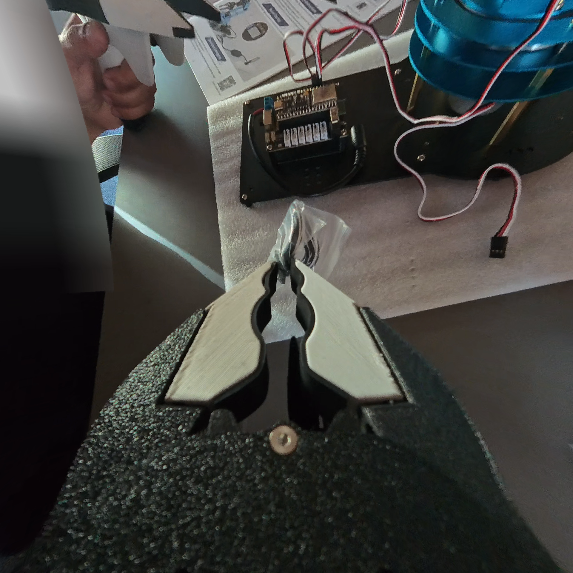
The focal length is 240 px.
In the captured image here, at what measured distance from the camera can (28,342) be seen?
0.635ft

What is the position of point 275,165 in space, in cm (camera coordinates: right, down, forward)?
(-1.0, -11.1, 22.0)

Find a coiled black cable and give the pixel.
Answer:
(305, 235)

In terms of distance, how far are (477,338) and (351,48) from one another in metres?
0.323

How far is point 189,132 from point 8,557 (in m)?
0.438

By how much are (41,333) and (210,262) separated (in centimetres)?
15.1

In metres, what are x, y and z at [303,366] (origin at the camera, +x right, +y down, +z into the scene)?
(0.005, 0.024, 0.073)

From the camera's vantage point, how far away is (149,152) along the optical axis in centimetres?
28.3

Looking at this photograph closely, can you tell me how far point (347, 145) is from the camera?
20.8cm

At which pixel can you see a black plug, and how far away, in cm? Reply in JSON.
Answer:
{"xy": [497, 246], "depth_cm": 15.7}

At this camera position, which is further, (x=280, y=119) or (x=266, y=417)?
(x=280, y=119)

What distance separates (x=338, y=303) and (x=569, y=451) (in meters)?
0.157

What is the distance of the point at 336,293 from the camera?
10.4cm

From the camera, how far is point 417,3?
26.6cm

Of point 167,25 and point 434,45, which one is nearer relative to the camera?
point 434,45

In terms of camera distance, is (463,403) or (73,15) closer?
(463,403)

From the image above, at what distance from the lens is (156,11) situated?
0.584 feet

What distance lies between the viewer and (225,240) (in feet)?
0.713

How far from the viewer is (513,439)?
135 millimetres
